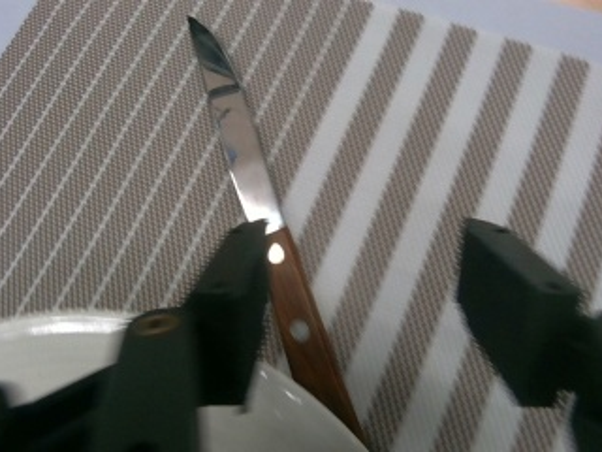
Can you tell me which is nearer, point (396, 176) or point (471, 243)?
point (471, 243)

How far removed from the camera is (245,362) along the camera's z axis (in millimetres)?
76

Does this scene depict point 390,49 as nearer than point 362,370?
No

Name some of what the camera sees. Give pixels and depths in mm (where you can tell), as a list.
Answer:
- striped mat [495,142]: 151 mm
- knife [262,211]
- plate [44,351]: 117 mm

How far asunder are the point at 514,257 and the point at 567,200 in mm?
86

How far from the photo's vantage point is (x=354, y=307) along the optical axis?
0.468 feet

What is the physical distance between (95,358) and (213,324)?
6.3cm

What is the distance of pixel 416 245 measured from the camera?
0.145 meters

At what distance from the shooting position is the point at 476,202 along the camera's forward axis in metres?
0.146

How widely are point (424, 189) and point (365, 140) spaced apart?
3.0cm

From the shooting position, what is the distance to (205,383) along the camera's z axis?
0.075 m

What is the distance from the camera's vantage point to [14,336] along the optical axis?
0.388ft

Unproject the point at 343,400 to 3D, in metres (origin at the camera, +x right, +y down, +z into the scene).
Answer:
(0.014, 0.057, 0.134)

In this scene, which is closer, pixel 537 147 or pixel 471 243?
pixel 471 243

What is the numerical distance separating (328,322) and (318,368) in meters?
0.015

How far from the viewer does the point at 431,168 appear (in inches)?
5.98

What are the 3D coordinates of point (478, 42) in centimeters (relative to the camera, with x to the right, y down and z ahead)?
(7.3, -7.6, 16.3)

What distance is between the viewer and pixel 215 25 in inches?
7.18
